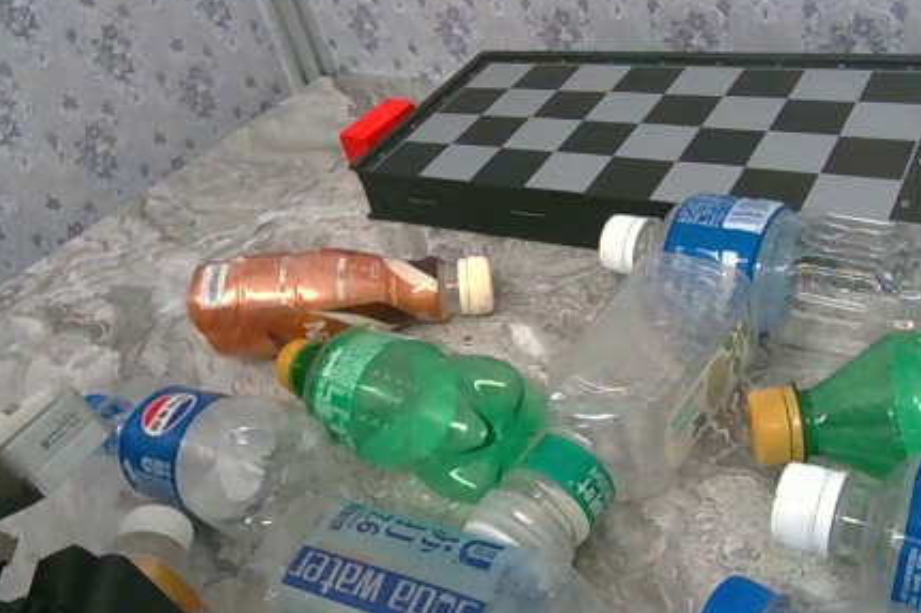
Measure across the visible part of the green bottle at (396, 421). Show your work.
Actual size ≈ 5.7 cm
Edges: (377, 464), (433, 344)
Size in pixels = √((433 − 377)² + (464 − 344)²) = 132 px
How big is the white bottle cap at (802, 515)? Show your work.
Actual size ≈ 2.8 cm
Edges: (795, 547), (815, 466)
Size in pixels = √((815 − 795)² + (547 − 466)²) = 83 px
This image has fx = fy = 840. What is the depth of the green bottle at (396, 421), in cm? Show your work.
Distance = focal length × actual size / size in pixels = 840 × 5.7 / 132 = 36.3 cm
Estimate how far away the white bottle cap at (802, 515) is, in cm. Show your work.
Distance = focal length × actual size / size in pixels = 840 × 2.8 / 83 = 28.3 cm
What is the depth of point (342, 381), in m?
0.368
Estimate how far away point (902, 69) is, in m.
0.496
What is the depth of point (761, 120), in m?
0.486
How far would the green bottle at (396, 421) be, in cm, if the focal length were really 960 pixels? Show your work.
Distance = focal length × actual size / size in pixels = 960 × 5.7 / 132 = 41.5 cm
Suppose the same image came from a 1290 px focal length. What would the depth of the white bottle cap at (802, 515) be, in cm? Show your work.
Distance = focal length × actual size / size in pixels = 1290 × 2.8 / 83 = 43.5 cm
